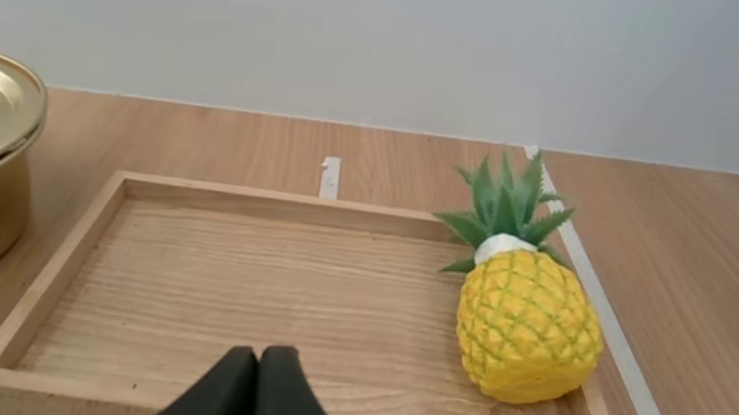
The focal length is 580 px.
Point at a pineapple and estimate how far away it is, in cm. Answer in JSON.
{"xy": [529, 329], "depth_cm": 22.6}
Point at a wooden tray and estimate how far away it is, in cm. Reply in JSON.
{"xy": [177, 271], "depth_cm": 30.5}
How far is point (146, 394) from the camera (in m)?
0.23
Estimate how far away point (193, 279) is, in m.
0.30
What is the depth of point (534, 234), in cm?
27.8
